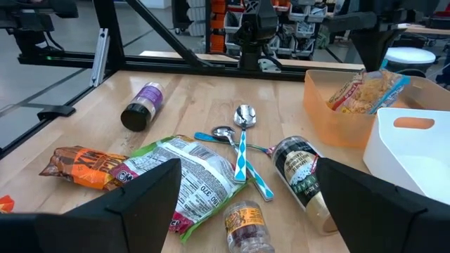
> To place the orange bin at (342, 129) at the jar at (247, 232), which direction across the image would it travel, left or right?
left
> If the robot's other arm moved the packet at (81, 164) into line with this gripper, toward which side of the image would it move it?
right
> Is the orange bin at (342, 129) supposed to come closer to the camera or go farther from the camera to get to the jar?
closer
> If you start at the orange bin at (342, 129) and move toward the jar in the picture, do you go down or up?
down
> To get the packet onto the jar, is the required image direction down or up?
down
